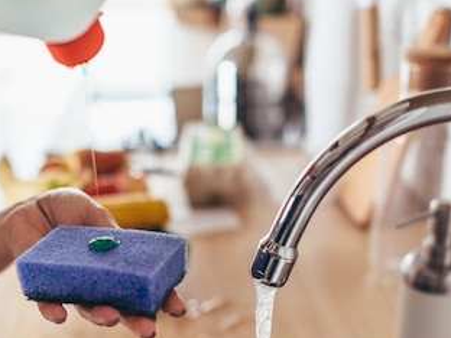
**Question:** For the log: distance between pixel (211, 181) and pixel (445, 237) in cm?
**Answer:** 46.3 cm

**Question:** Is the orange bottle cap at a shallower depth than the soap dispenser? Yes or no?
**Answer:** Yes

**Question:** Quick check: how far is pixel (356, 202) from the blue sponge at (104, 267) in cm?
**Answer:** 58.6 cm

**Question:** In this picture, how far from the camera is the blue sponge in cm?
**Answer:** 60.0 cm

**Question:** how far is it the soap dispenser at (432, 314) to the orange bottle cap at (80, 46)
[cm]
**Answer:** 35.4 cm

